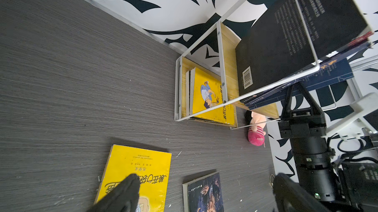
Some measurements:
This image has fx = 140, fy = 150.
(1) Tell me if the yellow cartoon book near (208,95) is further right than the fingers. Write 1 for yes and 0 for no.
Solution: 1
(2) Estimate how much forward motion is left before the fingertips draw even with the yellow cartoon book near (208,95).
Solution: around 365 mm
